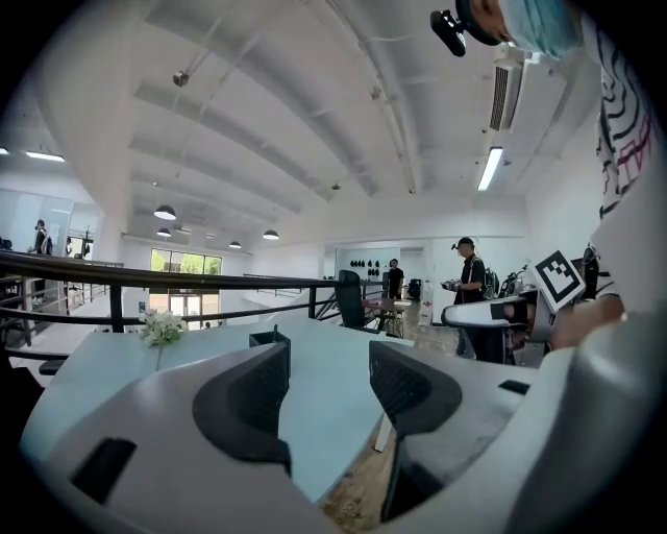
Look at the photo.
Measure how much further back point column 289, row 248 is relative to the holder seen at column 270, row 339. Reply in plain English. That's about 19.2 feet.
Is point column 397, row 217 or point column 380, row 151 the nearer one? Reply in plain English. point column 380, row 151
Tell me the distance between the camera and point column 323, row 330. Reply in plain English. Depth: 3.0 feet.
Roughly how much farther back than point column 441, row 221 is point column 319, row 185? Reply in plain English. About 2.8 feet.
How far apart are the holder seen at column 270, row 339 and point column 319, row 185 in real space, point to point? Reply in plain English. approx 16.2 feet
Estimate the distance from the camera to point column 381, row 193. Reply in plain English. The depth is 15.1 feet.
Estimate the true distance between point column 323, row 330 and point column 441, row 221. Reply in plain English. roughly 14.4 feet
